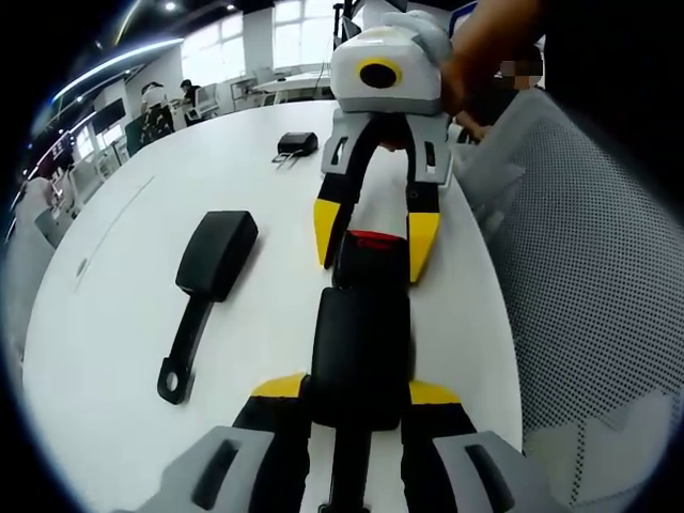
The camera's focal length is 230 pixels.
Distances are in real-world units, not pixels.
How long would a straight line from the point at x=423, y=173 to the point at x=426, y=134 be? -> 35 millimetres
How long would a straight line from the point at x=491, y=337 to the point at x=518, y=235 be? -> 107 millimetres
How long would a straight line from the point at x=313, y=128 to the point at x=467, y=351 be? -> 418 millimetres
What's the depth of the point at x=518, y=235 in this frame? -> 169 millimetres
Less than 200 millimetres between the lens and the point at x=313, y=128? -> no
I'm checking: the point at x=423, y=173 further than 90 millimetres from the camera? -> yes
